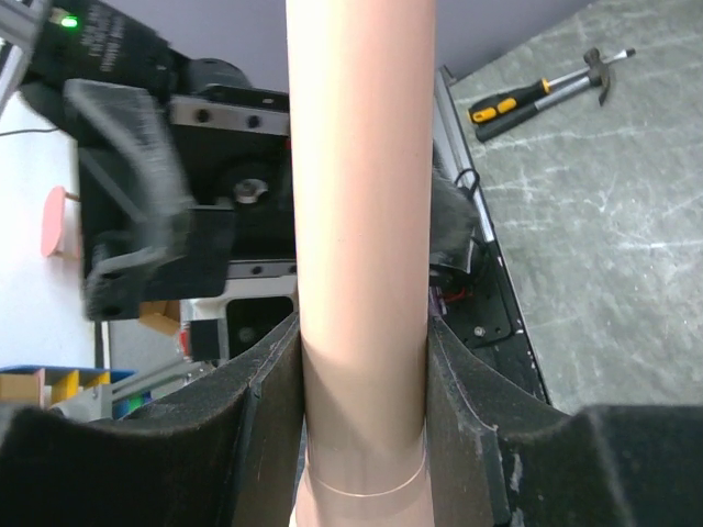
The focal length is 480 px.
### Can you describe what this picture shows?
A smooth peach-beige cylindrical object stands between two dark gripper fingers, with black robotic equipment behind it and a hammer and screwdriver lying on a grey floor.

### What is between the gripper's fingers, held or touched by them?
A smooth peach-beige cylindrical object

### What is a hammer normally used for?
It is used for driving in nails and pulling them out.

### Estimate how far from the lens the peach-beige microphone at (360, 188) is. In centimetres, please.
about 10.2 centimetres

